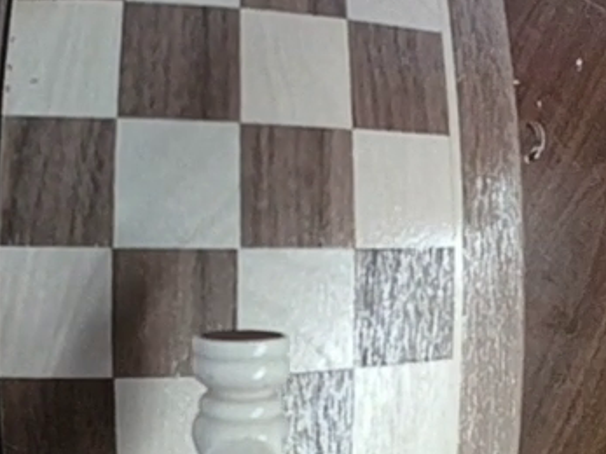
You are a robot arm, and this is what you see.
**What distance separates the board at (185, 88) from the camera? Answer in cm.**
13.7 cm

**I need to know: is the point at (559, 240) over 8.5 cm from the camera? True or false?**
true

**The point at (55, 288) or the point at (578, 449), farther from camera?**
the point at (578, 449)

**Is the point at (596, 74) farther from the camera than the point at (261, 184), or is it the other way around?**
the point at (596, 74)

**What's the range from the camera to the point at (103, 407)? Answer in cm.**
12.7 cm

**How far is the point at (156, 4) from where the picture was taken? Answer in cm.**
13.6 cm

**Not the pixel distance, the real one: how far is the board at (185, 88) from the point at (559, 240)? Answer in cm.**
14.2 cm

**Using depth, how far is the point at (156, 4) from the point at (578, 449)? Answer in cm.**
21.1 cm

